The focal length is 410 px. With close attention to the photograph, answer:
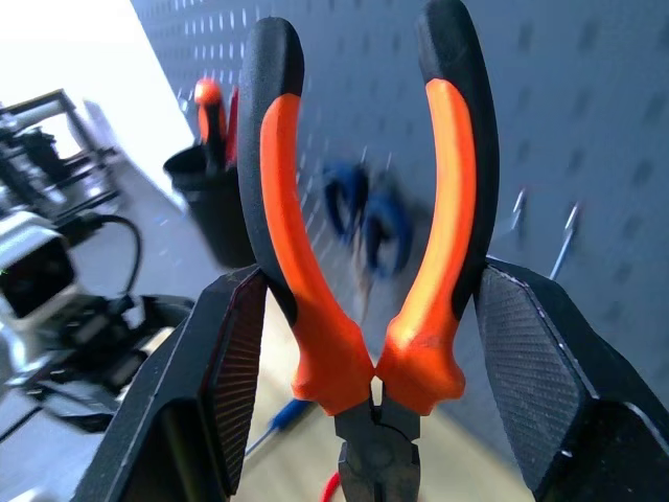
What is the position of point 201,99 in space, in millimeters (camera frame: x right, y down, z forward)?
(-97, -113, 306)

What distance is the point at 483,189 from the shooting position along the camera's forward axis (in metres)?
0.088

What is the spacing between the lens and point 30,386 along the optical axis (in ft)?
0.855

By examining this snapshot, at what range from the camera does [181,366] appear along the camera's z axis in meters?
0.063

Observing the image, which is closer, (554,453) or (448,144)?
(554,453)

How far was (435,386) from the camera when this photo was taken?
0.092m

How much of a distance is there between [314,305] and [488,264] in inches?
1.53

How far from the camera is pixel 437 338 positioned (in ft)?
0.295

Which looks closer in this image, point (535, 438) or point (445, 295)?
point (535, 438)

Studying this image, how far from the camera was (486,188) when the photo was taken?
88 millimetres

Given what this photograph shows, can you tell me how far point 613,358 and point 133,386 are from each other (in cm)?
7.4

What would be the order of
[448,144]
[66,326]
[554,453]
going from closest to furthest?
[554,453] < [448,144] < [66,326]

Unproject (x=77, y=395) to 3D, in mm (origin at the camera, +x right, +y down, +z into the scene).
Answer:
(-162, 93, 261)

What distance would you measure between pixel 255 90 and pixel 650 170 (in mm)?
160

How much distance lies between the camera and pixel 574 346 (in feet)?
0.208

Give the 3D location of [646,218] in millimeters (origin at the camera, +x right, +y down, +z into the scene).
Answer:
(133, -14, 171)

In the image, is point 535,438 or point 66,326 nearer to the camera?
point 535,438

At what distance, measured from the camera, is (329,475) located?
38.8 centimetres

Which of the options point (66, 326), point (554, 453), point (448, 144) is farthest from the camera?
point (66, 326)

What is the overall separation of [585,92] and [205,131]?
26.8cm

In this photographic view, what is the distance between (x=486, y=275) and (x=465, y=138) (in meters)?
0.030

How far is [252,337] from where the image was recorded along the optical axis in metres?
0.085

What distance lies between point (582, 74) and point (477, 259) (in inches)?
4.78
